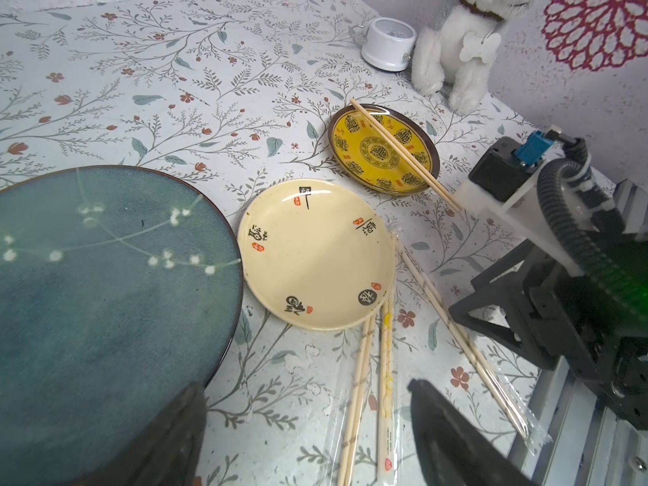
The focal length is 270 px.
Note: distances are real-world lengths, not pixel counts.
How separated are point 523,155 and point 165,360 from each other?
27.6 cm

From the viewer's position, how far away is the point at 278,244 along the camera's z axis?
0.838 feet

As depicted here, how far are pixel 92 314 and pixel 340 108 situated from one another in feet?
1.18

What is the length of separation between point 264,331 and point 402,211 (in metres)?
0.20

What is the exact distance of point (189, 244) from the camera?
0.23m

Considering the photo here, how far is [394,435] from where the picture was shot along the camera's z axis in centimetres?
20.7

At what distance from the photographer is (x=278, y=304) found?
22.0cm

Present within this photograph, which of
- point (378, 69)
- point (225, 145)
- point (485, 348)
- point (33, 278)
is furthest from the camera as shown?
point (378, 69)

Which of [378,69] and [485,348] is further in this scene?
[378,69]

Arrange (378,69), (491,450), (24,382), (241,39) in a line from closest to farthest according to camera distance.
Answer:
(491,450)
(24,382)
(241,39)
(378,69)

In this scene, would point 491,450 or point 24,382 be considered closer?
point 491,450

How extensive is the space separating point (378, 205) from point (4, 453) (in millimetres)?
328

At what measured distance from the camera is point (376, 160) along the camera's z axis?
35.1 centimetres

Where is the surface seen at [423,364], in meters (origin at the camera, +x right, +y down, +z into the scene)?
(0.085, 0.098, 0.238)

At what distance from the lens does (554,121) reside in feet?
1.67

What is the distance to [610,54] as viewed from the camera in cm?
43.0

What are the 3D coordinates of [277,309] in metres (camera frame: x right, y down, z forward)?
(-0.038, 0.049, 0.215)

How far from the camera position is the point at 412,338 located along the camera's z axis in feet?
0.81

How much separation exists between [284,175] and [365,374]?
0.21 meters

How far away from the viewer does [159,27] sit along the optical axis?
0.39m

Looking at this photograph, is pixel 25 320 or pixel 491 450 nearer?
pixel 491 450

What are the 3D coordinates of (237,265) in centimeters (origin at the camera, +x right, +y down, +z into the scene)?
(-7.0, 1.7, 21.7)

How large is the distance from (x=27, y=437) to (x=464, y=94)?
1.926 ft
